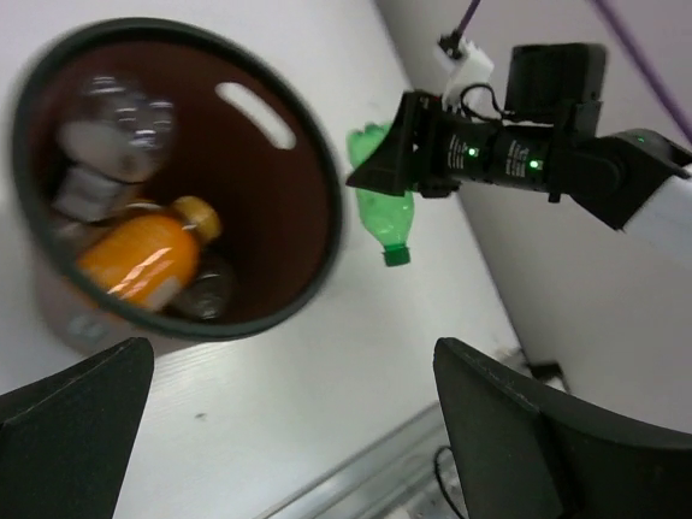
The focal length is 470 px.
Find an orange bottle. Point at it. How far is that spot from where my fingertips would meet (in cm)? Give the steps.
Where the fingertips would meet: at (291, 347), depth ≈ 14.9 cm
Orange bottle: at (145, 261), depth ≈ 32.2 cm
Ahead = object depth - fingertip depth = 32.2 - 14.9 = 17.3 cm
Right of the fingertips ≈ -10.7 cm
Down from the fingertips ≈ -3.9 cm
Straight-line distance = √(ahead² + right² + down²) = √(17.3² + (-10.7)² + (-3.9)²) = 20.7 cm
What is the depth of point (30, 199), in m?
0.211
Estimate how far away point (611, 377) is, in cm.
71.6
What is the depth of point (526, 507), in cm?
8.7
